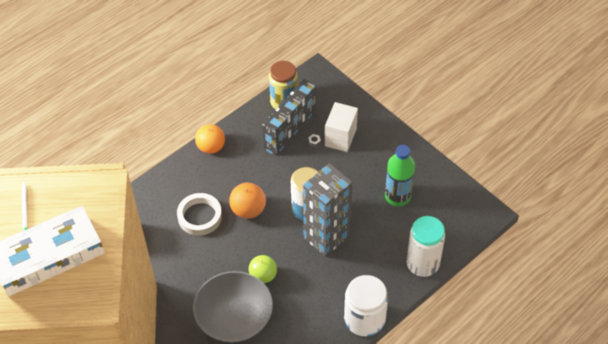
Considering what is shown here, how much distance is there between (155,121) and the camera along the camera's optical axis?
3.708 m

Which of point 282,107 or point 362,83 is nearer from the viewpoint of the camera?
point 282,107

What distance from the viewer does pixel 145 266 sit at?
2.113m

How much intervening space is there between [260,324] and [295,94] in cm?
56.5

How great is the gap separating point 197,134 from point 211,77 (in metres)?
1.400

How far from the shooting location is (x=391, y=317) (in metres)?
2.225

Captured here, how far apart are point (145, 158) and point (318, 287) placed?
1492 mm

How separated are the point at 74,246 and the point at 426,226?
763mm

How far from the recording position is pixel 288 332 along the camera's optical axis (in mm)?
2206

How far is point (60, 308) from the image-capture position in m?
1.755

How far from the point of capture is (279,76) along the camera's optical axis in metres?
2.457

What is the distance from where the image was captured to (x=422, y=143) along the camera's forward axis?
2.489 m

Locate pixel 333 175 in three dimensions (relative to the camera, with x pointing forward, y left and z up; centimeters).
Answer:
(218.1, -6.2, -0.7)

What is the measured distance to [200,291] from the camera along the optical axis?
2220mm

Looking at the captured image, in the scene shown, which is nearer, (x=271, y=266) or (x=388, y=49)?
(x=271, y=266)

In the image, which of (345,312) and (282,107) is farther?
(282,107)

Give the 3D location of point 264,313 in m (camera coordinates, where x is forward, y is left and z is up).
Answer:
(2.210, 0.082, -0.297)
